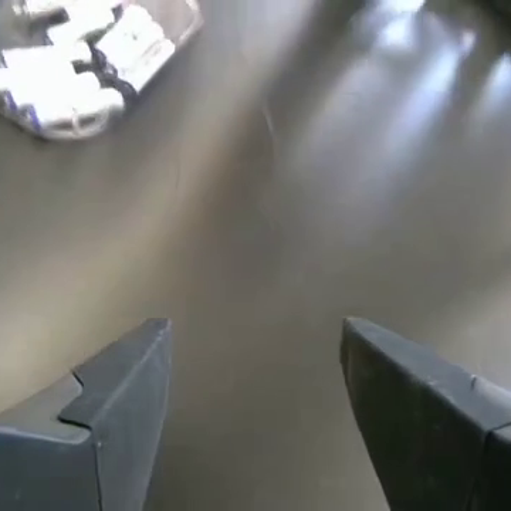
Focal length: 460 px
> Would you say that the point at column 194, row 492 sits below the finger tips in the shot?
yes
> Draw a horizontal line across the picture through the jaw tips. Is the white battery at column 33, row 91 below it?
no
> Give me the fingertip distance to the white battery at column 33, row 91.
16.7 centimeters
